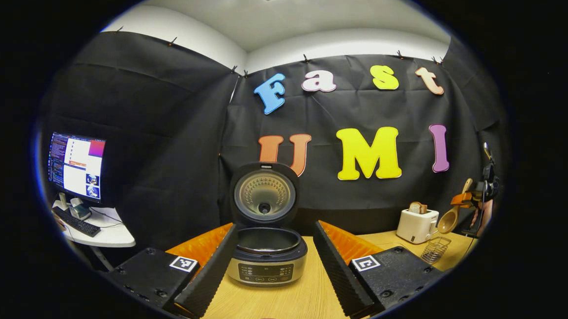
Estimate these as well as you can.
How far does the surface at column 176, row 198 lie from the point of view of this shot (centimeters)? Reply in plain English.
From the viewpoint of this photo, the surface at column 176, row 198 is 69.1 centimetres away.
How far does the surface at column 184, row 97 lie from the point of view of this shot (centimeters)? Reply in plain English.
From the viewpoint of this photo, the surface at column 184, row 97 is 75.3 centimetres away.
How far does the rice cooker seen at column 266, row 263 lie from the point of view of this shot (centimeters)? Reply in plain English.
From the viewpoint of this photo, the rice cooker seen at column 266, row 263 is 25.5 centimetres away.
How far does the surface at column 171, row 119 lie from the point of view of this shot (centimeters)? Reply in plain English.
From the viewpoint of this photo, the surface at column 171, row 119 is 69.7 centimetres away.
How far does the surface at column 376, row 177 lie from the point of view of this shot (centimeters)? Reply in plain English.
From the viewpoint of this photo, the surface at column 376, row 177 is 64.8 centimetres away.
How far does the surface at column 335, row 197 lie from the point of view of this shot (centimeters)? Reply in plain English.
From the viewpoint of this photo, the surface at column 335, row 197 is 70.0 centimetres away.
